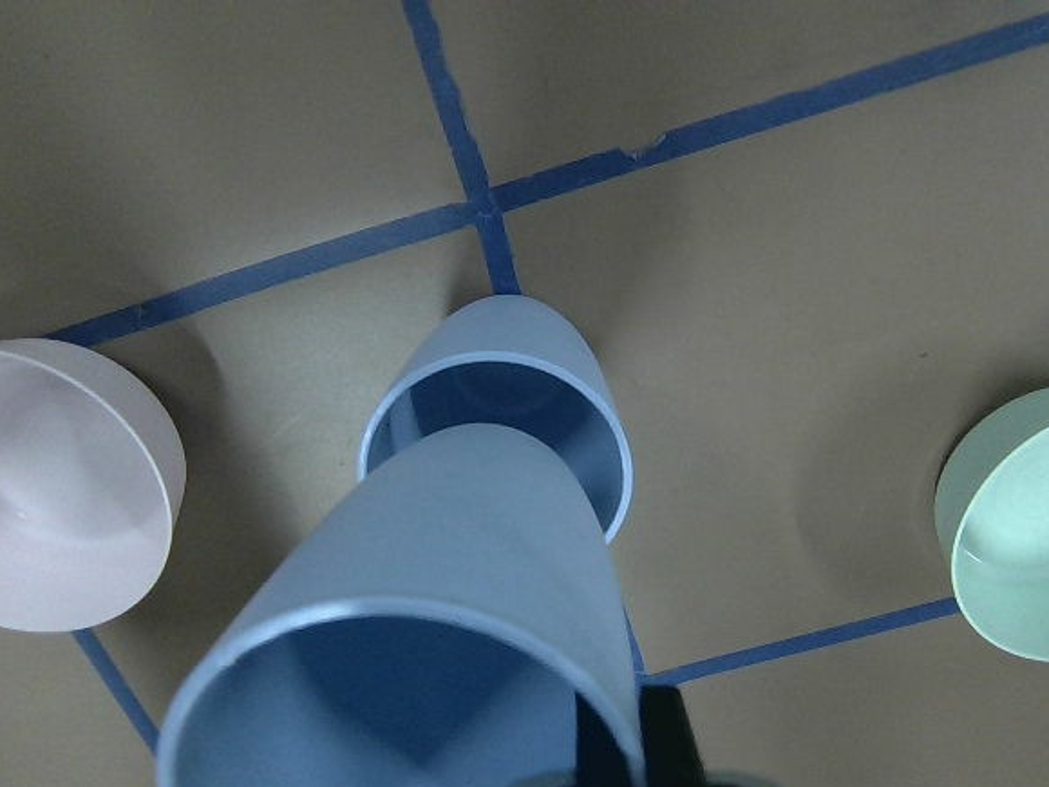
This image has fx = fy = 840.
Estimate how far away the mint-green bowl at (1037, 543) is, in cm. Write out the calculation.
True span ≈ 11.2 cm
Endpoints: (1037, 391), (1037, 659)
Apparent span = 659 - 391 = 268 px
Depth = focal length * true span / apparent span = 840 * 11.2 / 268 = 35.1 cm
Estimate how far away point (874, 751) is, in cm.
42.7
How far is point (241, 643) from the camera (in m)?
0.131
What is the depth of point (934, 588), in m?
0.386
